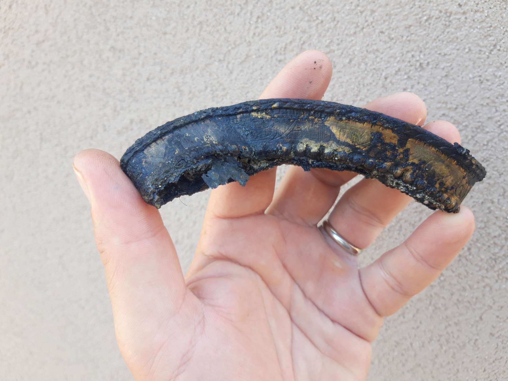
Prompt: Tell me which of the silver ring and the tar-coated wood fragment sits nearer to the lens.
Response: tar-coated wood fragment

Prompt: Let me know whether point (486, 71) is farther from the camera than 400 millimeters.
Response: No.

Prompt: Checking: how far is point (225, 131) from my camera right now, in millimetres? Digits only.
Response: 163

Prompt: Let me know the depth of point (214, 215). Use millimetres. Digits only.
Response: 193

